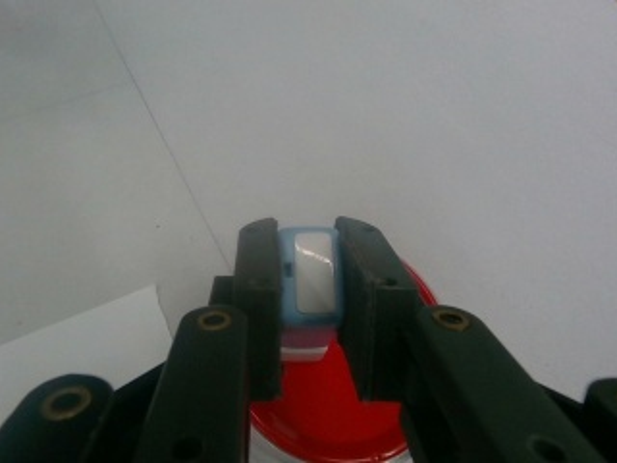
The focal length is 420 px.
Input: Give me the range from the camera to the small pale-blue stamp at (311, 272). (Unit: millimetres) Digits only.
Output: 92
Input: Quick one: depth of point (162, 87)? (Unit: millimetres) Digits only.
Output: 197
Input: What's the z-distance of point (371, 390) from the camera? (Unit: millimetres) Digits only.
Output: 80
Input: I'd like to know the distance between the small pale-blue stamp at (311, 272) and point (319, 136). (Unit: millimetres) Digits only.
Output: 116
